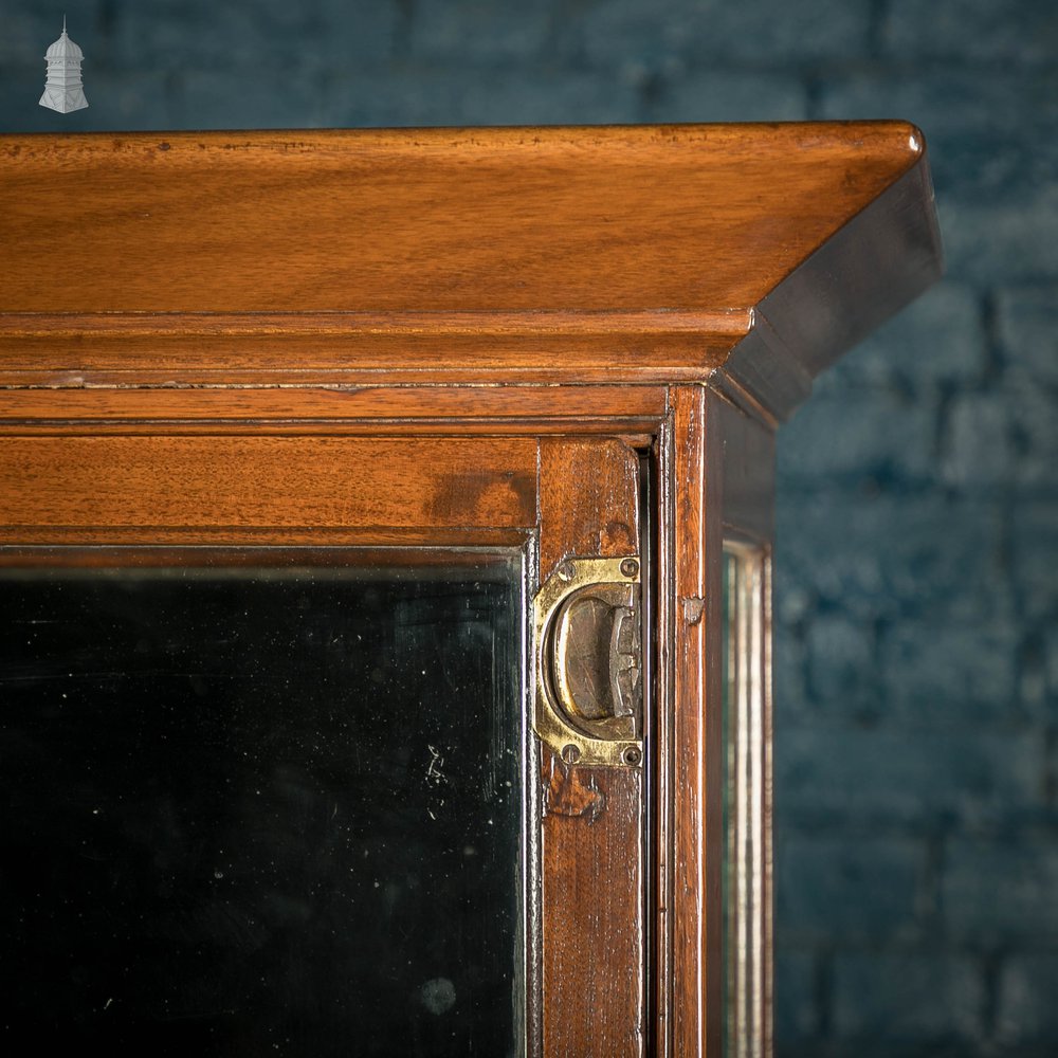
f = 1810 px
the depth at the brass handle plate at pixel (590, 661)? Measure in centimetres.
57.2
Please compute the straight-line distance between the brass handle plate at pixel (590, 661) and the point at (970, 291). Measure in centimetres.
37.6
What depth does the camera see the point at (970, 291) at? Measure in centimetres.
85.8
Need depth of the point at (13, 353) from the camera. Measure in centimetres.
57.6
